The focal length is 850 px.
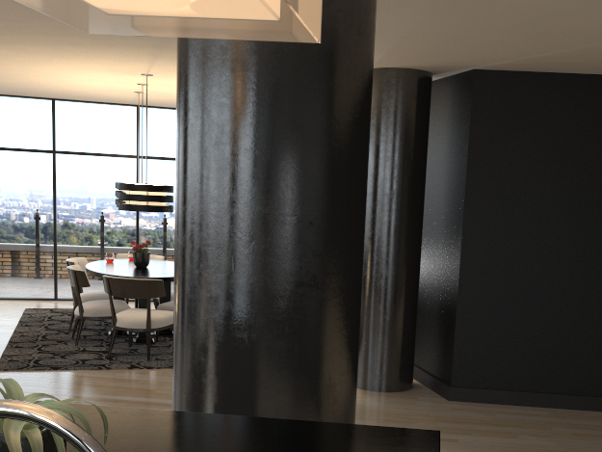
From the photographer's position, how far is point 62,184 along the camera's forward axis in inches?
478

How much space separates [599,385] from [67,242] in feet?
25.9

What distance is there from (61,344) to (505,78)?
5.12m

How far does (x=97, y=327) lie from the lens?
998 centimetres

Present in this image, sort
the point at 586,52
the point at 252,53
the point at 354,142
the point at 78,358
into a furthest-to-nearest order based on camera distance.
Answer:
the point at 78,358 > the point at 586,52 > the point at 354,142 > the point at 252,53

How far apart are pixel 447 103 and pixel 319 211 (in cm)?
428

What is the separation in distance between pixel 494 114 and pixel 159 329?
3.74 metres

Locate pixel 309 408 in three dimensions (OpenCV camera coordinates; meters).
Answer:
(0.03, 0.76, 3.51)

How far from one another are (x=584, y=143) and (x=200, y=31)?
17.8ft

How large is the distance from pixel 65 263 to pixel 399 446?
1066 centimetres

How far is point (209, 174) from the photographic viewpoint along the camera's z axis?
3.36 metres

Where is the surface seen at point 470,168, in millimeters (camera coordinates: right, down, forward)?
(1387, -470, 6996)

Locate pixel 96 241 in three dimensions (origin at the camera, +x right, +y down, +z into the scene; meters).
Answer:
(-2.86, 0.24, 12.28)

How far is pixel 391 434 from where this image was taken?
2265 mm

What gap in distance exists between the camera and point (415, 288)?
738cm

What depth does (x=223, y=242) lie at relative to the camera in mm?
3363

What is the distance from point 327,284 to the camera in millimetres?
3531

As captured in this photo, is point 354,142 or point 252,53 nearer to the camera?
point 252,53

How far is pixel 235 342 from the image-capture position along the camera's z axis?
3.38 metres

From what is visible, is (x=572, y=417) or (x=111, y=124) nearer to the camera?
(x=572, y=417)

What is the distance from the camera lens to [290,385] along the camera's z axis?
345 centimetres

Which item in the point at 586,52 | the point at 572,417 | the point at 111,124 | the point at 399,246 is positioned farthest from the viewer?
the point at 111,124
